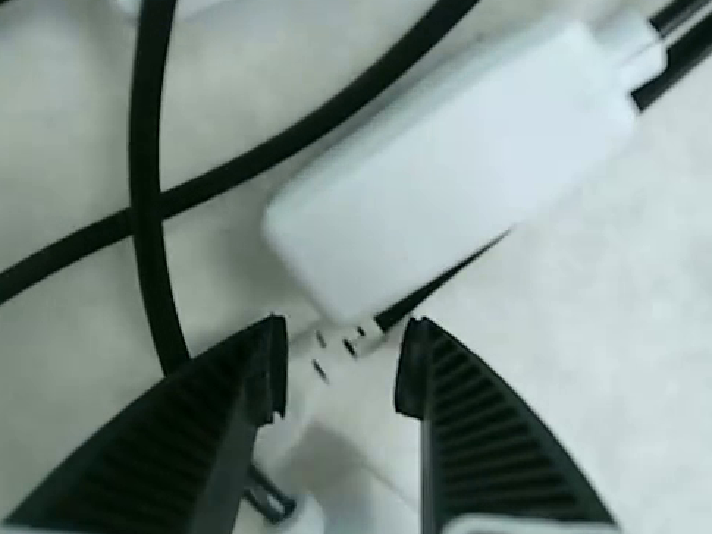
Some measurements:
Checking: how far is the point at x=504, y=55 from the white outlet socket at x=461, y=179 (cm)?

That's roughly 1.8cm.

what depth is the point at x=504, y=55 at
Use cm.

Depth: 9.1cm.

Between the point at x=467, y=52 and the point at x=599, y=332, how far is it (cm)?

It's about 5.9cm.

Identify whichever of the white outlet socket at x=461, y=179 and the point at x=514, y=242 lies farther from the camera.

The point at x=514, y=242 is the farther one.

Verify: the point at x=394, y=275 has smaller depth from the camera than the point at x=599, y=332. (Y/N)

Y.

From the camera's point of view, is the point at x=467, y=52 more than 24cm away? (Y/N)

N.

The point at x=676, y=272 — depth (cm)?

Somewhere near 12.2cm.

What's the z-distance of the point at x=62, y=172 from the camera (cm)?

Looks like 11.6cm.

